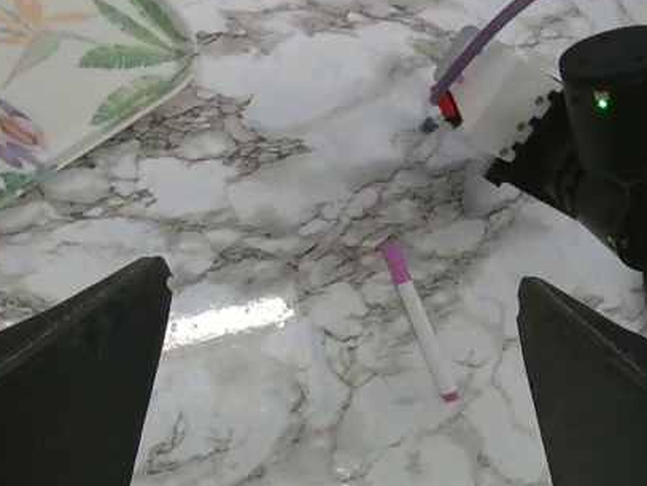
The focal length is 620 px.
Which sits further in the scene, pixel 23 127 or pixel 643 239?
pixel 23 127

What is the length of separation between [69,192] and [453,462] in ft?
1.035

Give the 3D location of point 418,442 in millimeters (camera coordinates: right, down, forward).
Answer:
(67, 140, 438)

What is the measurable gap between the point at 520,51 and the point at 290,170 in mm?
302

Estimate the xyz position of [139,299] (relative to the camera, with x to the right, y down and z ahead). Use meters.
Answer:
(-0.039, 0.012, 0.136)

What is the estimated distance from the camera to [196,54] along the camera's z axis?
0.422 meters

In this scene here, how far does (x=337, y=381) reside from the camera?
0.424 metres

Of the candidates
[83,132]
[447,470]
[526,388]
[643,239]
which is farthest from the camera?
[526,388]

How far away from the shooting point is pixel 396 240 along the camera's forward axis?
0.476m

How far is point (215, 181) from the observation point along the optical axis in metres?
0.425

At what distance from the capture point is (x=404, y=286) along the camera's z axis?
0.462 metres

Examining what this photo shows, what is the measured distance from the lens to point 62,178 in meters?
0.383

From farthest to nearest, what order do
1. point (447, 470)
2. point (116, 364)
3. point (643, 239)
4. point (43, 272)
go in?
point (447, 470), point (43, 272), point (643, 239), point (116, 364)

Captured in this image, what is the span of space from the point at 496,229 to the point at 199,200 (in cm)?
25.4

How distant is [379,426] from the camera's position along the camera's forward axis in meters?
0.428

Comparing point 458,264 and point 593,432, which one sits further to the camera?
point 458,264

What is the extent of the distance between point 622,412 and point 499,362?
418 mm

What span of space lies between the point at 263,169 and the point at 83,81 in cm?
12.8

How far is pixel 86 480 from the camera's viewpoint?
0.369ft

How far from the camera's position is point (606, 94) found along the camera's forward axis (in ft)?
0.945

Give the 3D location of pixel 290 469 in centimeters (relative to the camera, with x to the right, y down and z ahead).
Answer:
(-2.0, 14.1, 39.5)

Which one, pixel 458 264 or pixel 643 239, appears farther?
pixel 458 264
